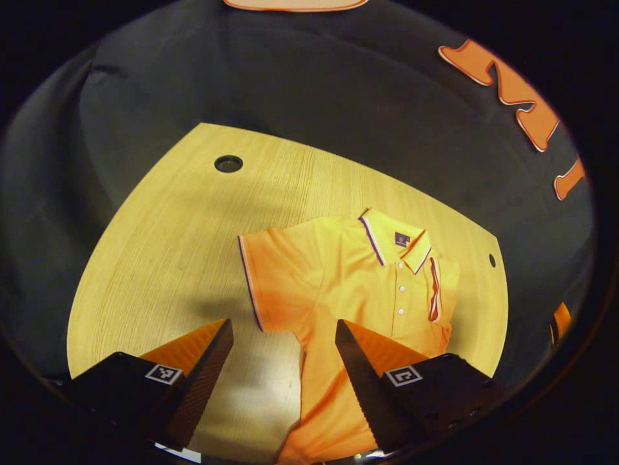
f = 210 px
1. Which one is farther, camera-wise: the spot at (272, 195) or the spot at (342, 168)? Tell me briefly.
The spot at (342, 168) is farther.
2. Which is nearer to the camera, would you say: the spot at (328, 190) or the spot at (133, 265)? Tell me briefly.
The spot at (133, 265) is in front.
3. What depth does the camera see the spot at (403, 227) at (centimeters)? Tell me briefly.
Its depth is about 39.9 centimeters.
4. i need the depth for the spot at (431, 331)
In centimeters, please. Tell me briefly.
Close to 29.8 centimeters.
